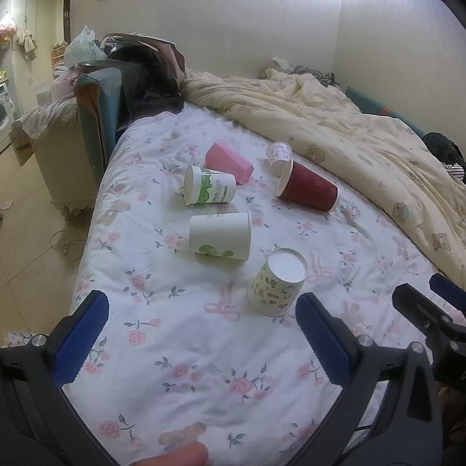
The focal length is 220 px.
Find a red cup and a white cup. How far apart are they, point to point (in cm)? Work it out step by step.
Red cup: pixel (300, 185), depth ≈ 40.3 cm
White cup: pixel (204, 185), depth ≈ 36.8 cm
Gap across the image ≈ 19.2 cm
Depth gap = 40.3 - 36.8 = 3.5 cm
Distance = √(gap across the image² + depth gap²) = √(19.2² + 3.5²) = 19.5 cm
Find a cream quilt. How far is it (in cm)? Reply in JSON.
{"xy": [374, 152], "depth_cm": 55.2}
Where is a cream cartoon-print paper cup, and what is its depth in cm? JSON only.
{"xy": [276, 285], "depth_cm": 23.9}
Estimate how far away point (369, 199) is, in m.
0.467
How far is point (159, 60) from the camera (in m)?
0.896
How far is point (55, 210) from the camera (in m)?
1.035
